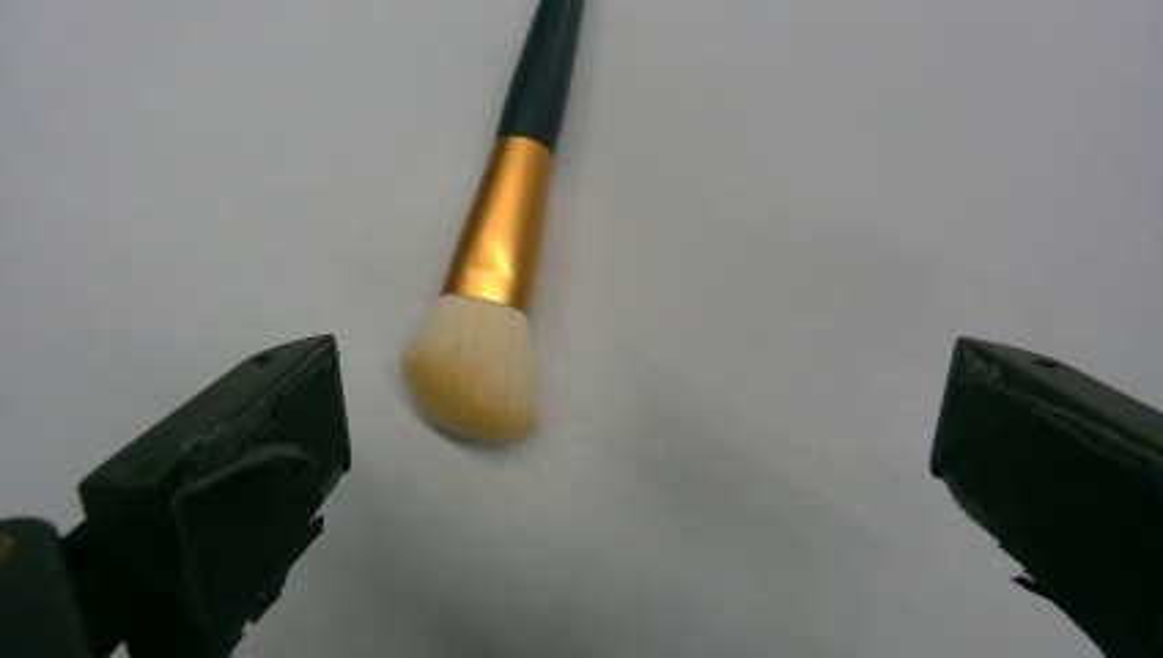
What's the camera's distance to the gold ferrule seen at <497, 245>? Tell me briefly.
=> The depth is 14.8 centimetres.
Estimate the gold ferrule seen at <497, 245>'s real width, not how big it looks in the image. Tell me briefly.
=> About 1.9 centimetres across.
